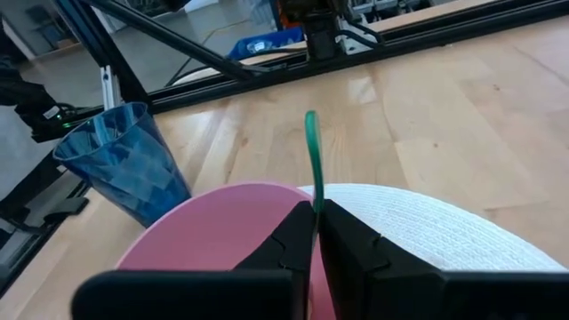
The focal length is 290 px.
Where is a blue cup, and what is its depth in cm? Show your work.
Location: (113, 150)
Endpoints: (95, 188), (164, 141)
Span in pixels = sqrt((164 - 95)^2 + (188 - 141)^2) = 83 px
Actual span ≈ 7.5 cm
Distance = focal length * actual span / span in pixels = 290 * 7.5 / 83 = 26.2 cm
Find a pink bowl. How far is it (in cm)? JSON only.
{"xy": [212, 230], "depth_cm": 22.3}
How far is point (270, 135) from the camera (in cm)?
38.4
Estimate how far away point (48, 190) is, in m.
2.138
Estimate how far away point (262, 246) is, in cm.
6.8
